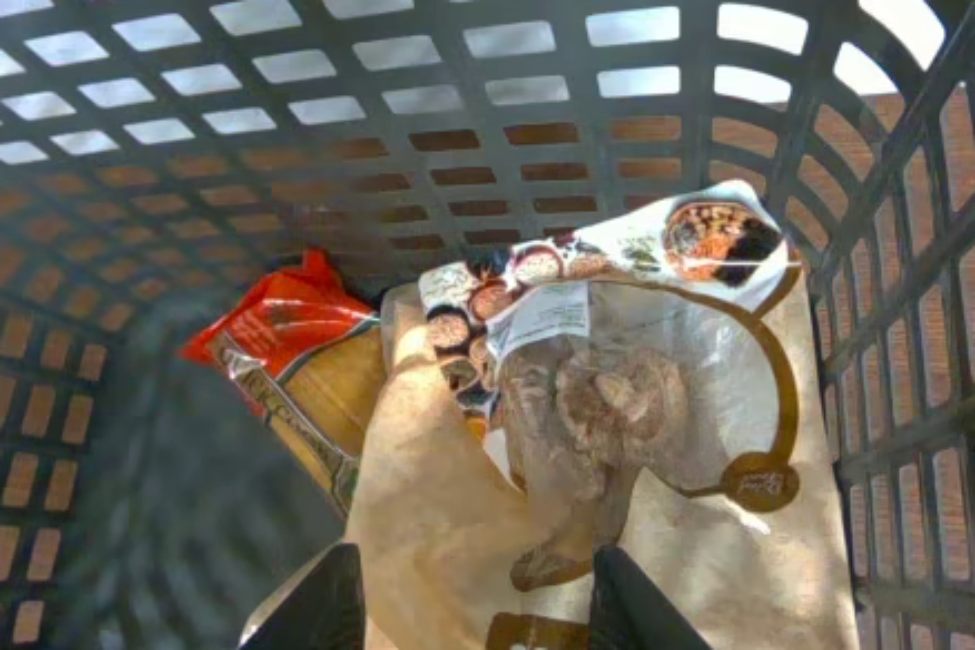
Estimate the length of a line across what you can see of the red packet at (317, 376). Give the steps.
Actual size ≈ 7.3 cm
Endpoints: (270, 424), (376, 319)
Size in pixels = √((376 - 270)² + (424 - 319)²) = 149 px
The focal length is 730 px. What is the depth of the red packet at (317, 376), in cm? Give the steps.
Depth = focal length · actual size / size in pixels = 730 · 7.3 / 149 = 35.8 cm
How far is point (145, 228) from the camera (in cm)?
34.6
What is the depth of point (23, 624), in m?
0.35
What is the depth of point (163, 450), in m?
0.39
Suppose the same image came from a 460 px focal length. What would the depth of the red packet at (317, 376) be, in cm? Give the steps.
Depth = focal length · actual size / size in pixels = 460 · 7.3 / 149 = 22.5 cm
